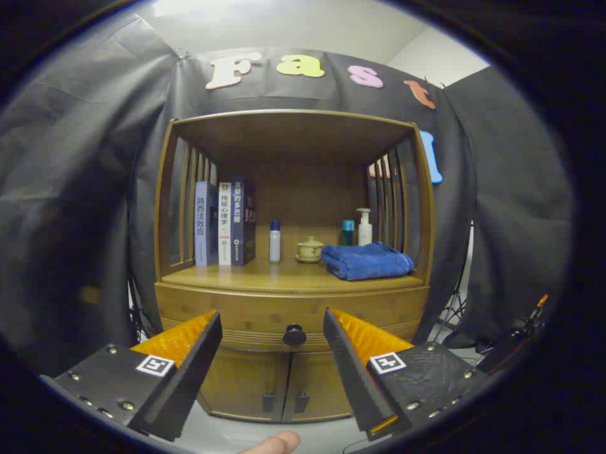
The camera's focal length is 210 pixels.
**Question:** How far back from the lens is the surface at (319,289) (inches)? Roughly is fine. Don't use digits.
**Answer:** thirteen inches

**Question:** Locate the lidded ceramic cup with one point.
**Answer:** (310,250)

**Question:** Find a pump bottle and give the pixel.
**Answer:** (363,227)

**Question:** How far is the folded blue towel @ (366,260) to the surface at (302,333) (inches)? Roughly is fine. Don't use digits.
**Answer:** eight inches

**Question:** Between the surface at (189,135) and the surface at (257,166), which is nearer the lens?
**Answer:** the surface at (189,135)

